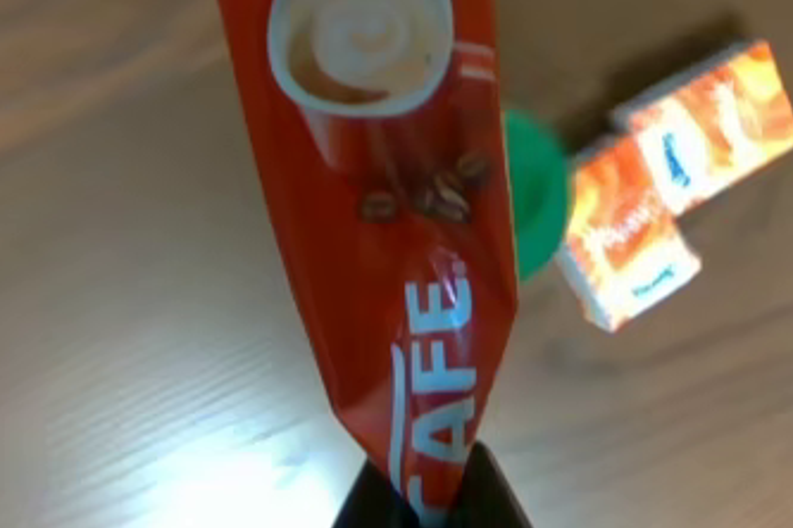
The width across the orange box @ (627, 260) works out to 2.1 inches.
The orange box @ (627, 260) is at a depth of 13.1 inches.
